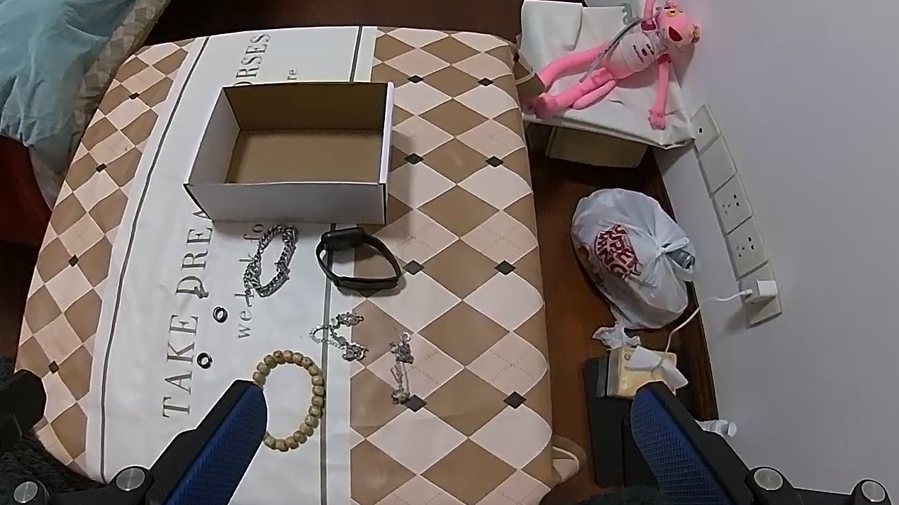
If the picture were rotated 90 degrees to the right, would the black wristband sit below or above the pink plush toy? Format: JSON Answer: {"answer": "above"}
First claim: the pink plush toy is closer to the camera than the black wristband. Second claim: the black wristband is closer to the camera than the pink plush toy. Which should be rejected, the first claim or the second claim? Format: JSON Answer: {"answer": "the first claim"}
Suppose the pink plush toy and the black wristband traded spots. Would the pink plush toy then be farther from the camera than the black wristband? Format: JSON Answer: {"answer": "no"}
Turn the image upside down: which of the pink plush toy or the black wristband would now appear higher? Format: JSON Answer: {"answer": "the black wristband"}
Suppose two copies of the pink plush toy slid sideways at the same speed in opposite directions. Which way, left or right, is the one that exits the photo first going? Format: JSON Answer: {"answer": "right"}
